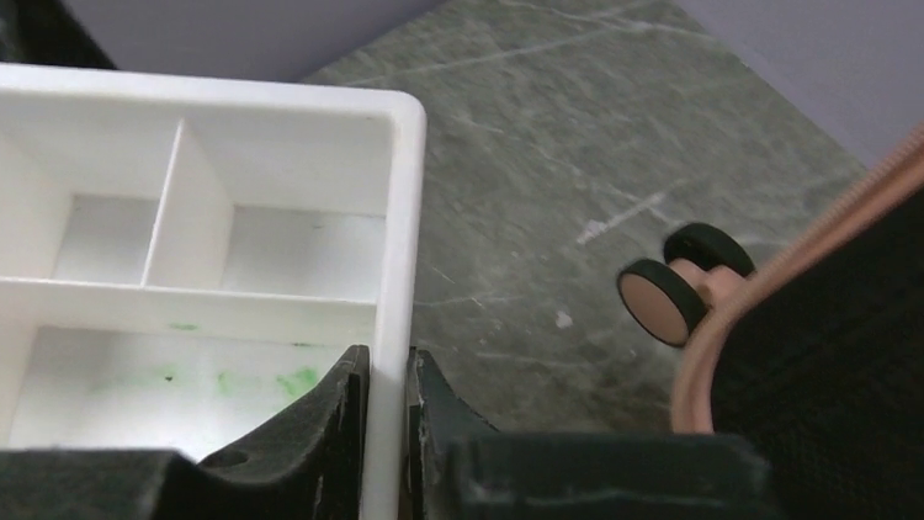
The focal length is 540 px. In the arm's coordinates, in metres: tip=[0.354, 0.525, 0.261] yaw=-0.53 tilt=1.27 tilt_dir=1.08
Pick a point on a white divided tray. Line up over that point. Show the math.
White divided tray: at (78, 212)
Going straight down, the gripper lands at: (392, 360)
Gap right in the image ≈ -0.128 m
Gap up in the image ≈ 0.068 m
Image right, in the arm's axes = (cos(yaw), sin(yaw)) = (cos(-0.53), sin(-0.53)) = (0.863, -0.506)
Image up, in the arm's axes = (-sin(yaw), cos(yaw)) = (0.506, 0.863)
Move = gap right × image right + gap up × image up = -0.128 × (0.863, -0.506) + 0.068 × (0.506, 0.863) = (-0.076, 0.123) m
New position = tip + move = (0.354, 0.525) + (-0.076, 0.123) = (0.278, 0.648) m
Length of the move = √((-0.076)² + 0.123²) = 0.145 m
Lined up already (within 0.02 m)? 0.145 ≥ 0.02, so no
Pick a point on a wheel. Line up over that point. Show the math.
Wheel: at (665, 307)
Going straight down, the gripper lands at: (392, 360)
Gap right in the image ≈ 0.123 m
Gap up in the image ≈ 0.061 m
Image right, in the arm's axes = (cos(yaw), sin(yaw)) = (cos(-0.53), sin(-0.53)) = (0.863, -0.506)
Image up, in the arm's axes = (-sin(yaw), cos(yaw)) = (0.506, 0.863)
Move = gap right × image right + gap up × image up = 0.123 × (0.863, -0.506) + 0.061 × (0.506, 0.863) = (0.137, -0.010) m
New position = tip + move = (0.354, 0.525) + (0.137, -0.010) = (0.491, 0.515) m
Length of the move = √(0.137² + (-0.010)²) = 0.137 m
Lined up already (within 0.02 m)? 0.137 ≥ 0.02, so no
